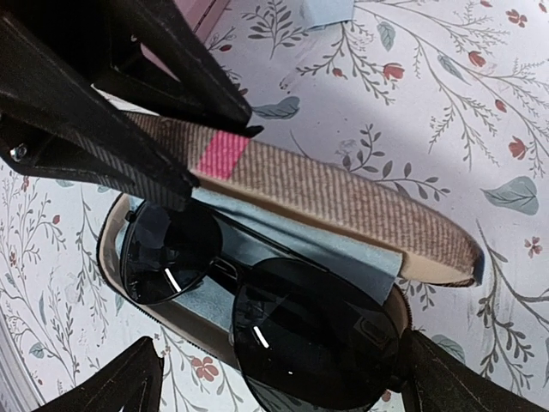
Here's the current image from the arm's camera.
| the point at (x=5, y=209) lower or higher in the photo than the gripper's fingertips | Higher |
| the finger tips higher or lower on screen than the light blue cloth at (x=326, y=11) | Lower |
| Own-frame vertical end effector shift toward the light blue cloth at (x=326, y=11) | Up |
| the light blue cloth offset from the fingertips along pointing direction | 113 mm |
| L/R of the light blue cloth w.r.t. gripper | Right |
